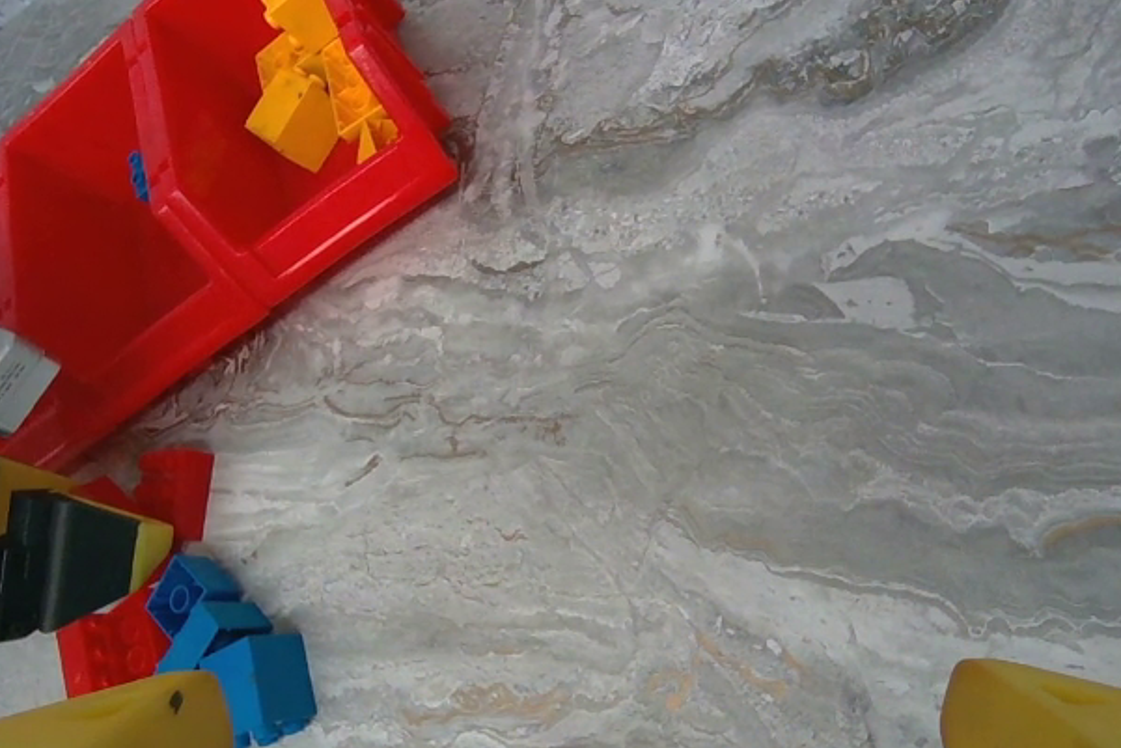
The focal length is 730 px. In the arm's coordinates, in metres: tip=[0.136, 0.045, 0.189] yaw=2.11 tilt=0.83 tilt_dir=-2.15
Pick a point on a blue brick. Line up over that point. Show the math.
Blue brick: at (217, 622)
Where the gripper would land: (812, 655)
Gap right in the image: about -0.254 m
Gap up in the image: about 0.017 m
Image right, in the arm's axes = (cos(yaw), sin(yaw)) = (cos(2.11), sin(2.11)) = (-0.513, 0.858)
Image up, in the arm's axes = (-sin(yaw), cos(yaw)) = (-0.858, -0.513)
Move = gap right * image right + gap up * image up = -0.254 * (-0.513, 0.858) + 0.017 * (-0.858, -0.513) = (0.116, -0.227) m
Goal = tip + move = (0.136, 0.045) + (0.116, -0.227) = (0.252, -0.182) m
Distance to move = sqrt(0.116^2 + (-0.227)^2) = 0.255 m
Lined up before moving (within 0.02 m)? 0.255 >= 0.02, so no
